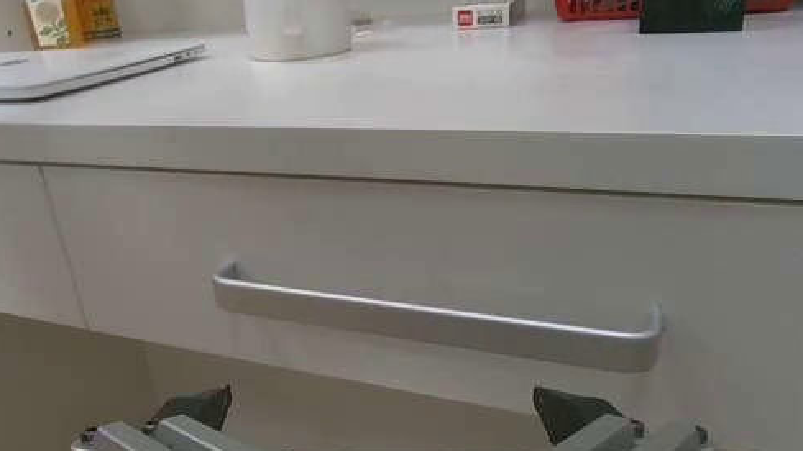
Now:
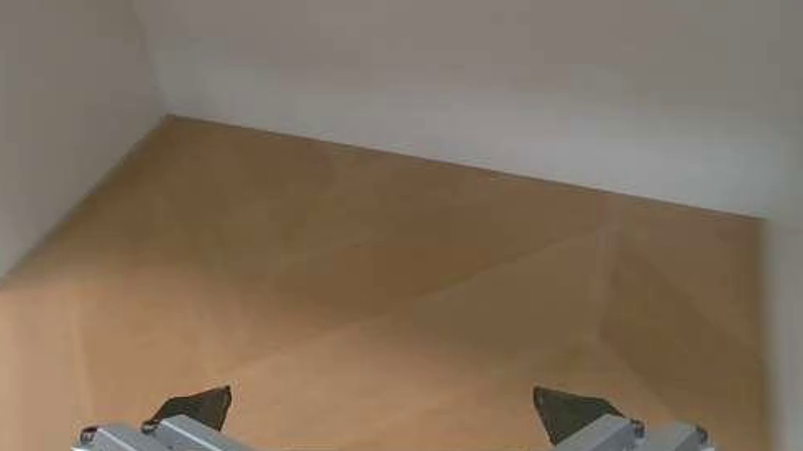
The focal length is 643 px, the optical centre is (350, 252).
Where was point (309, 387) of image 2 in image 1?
out of view
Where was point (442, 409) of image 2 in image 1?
out of view
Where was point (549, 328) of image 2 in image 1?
out of view
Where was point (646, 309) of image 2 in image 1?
out of view
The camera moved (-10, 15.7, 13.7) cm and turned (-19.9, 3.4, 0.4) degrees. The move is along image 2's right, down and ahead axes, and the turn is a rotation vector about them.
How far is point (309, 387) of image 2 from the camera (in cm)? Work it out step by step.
In image 1: out of view, so can't triangulate
Depth by eye ≈ 75.5 cm
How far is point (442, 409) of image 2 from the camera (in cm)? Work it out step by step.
In image 1: out of view, so can't triangulate
Depth by eye ≈ 72.2 cm
